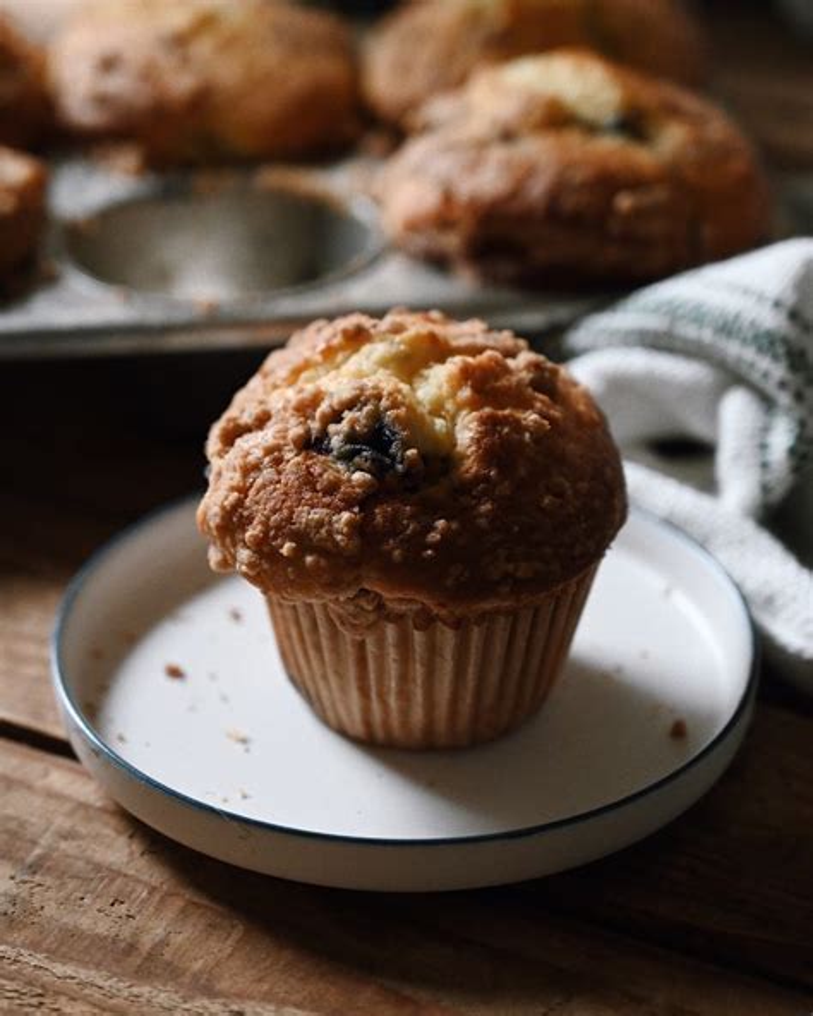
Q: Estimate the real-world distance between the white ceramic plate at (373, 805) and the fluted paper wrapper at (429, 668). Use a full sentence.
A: From the white ceramic plate at (373, 805) to the fluted paper wrapper at (429, 668) it is 2.9 centimeters.
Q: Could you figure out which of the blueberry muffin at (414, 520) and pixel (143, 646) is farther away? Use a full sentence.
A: In terms of distance to the camera, between the blueberry muffin at (414, 520) and pixel (143, 646) the larger belongs to pixel (143, 646).
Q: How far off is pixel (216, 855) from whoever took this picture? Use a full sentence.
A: The image puts pixel (216, 855) at a depth of 40.1 centimeters.
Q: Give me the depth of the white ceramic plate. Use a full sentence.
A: Relative to the camera, the white ceramic plate sits at a depth of 41.7 centimeters.
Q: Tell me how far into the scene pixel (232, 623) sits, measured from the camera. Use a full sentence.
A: The range from the camera to pixel (232, 623) is 46.8 centimeters.
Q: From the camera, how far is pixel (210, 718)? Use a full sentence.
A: Pixel (210, 718) is at a depth of 43.9 centimeters.
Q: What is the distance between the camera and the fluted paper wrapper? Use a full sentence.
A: Along the camera's viewing axis, the fluted paper wrapper is 41.8 centimeters out.
